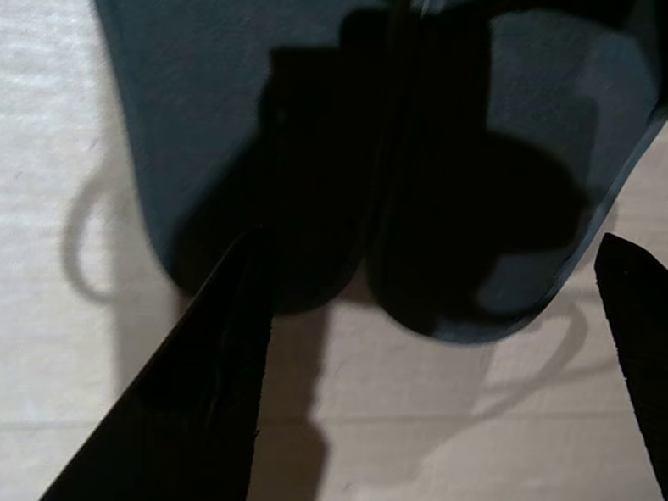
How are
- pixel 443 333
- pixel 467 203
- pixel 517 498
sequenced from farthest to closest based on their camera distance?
pixel 517 498 > pixel 443 333 > pixel 467 203

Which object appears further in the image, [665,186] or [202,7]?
[665,186]

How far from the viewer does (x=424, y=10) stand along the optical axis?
16.2 centimetres

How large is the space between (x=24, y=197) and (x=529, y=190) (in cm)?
17.3

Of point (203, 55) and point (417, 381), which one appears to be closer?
point (203, 55)

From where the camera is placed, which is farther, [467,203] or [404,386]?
[404,386]

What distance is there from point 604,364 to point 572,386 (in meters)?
0.019

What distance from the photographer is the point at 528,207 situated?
195 millimetres

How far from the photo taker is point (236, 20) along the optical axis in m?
0.162

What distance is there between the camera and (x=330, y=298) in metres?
0.219

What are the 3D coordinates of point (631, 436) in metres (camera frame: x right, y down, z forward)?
(0.163, 0.102, 0.280)

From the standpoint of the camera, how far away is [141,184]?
187mm

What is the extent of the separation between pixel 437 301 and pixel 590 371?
9.8cm

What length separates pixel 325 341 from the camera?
23.4cm

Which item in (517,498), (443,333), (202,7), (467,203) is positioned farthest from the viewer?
(517,498)

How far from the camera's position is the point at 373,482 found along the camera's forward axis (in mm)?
285

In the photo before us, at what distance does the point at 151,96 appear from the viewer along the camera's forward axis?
172mm

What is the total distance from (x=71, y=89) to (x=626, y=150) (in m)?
0.184

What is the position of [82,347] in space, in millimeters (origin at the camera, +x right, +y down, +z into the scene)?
(-99, 39, 230)

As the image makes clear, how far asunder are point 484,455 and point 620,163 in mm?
169

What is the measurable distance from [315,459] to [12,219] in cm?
16.8

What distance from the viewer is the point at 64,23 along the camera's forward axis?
6.65 inches

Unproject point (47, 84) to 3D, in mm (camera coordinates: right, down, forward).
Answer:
(-85, -50, 177)
